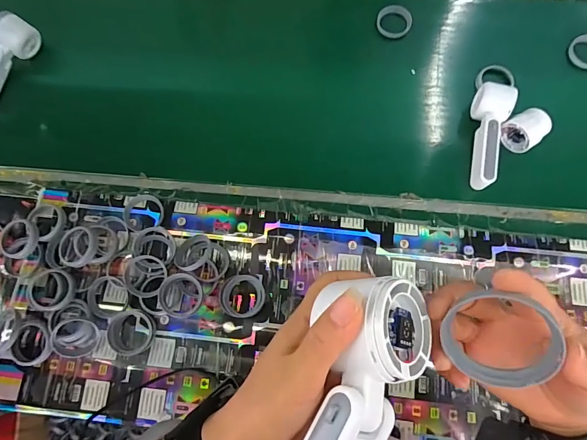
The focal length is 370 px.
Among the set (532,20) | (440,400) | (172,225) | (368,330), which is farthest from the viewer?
(532,20)

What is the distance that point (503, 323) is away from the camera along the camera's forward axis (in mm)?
251

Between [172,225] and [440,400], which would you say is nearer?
[440,400]

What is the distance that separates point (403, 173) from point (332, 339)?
0.589m

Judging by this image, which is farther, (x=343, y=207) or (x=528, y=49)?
(x=528, y=49)

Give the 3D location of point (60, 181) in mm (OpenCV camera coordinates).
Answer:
(-368, -60, 581)

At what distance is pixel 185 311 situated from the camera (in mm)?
532

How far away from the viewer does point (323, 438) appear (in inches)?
7.60

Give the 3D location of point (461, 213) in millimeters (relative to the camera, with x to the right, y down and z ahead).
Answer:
(254, -9, 575)

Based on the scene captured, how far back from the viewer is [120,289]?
53.7 centimetres

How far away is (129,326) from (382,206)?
416 mm

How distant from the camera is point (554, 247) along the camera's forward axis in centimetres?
55.9

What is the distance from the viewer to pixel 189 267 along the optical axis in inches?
21.20

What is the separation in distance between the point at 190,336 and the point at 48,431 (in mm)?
788

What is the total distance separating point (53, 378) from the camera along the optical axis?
51.6cm

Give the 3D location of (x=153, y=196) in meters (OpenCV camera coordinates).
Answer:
(-0.219, -0.036, 0.578)

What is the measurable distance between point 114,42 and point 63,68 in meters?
0.107

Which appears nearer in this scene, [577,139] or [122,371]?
[122,371]

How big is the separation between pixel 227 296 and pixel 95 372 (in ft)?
0.700

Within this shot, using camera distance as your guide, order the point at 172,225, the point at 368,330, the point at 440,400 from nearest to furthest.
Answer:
the point at 368,330, the point at 440,400, the point at 172,225

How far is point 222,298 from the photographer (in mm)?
532

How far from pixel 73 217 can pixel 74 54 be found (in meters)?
0.348

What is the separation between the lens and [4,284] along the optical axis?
542 millimetres
